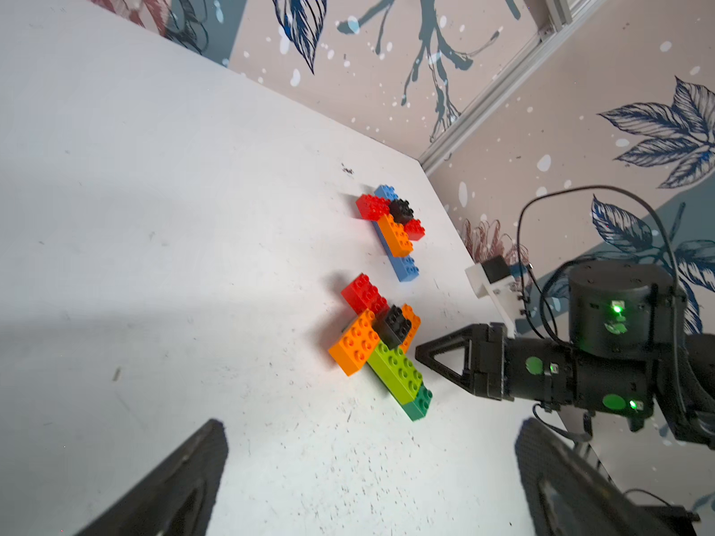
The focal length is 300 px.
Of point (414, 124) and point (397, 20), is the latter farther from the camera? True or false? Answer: False
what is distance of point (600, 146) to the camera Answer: 0.581 m
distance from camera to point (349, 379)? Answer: 0.319 m
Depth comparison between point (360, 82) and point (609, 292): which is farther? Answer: Point (360, 82)
